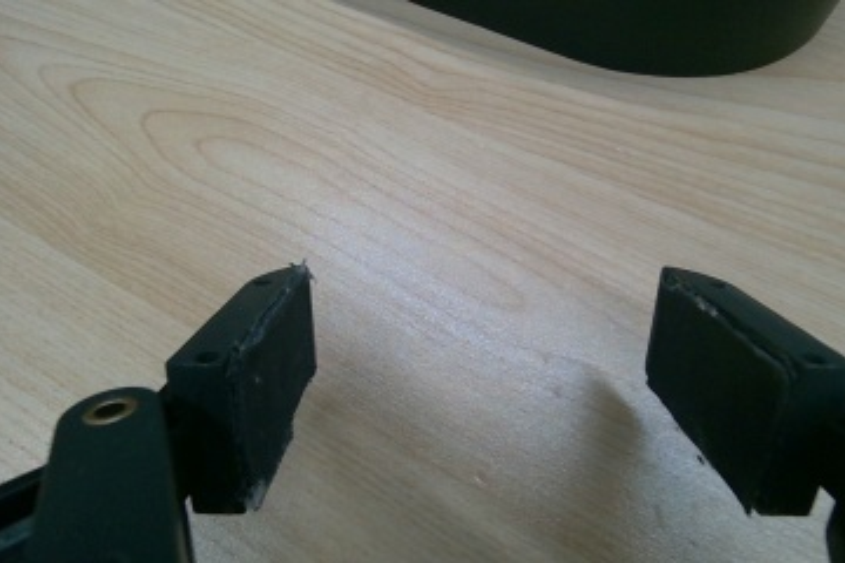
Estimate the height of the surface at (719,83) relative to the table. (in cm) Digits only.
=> 0.0
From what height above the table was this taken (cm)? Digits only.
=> 10.6
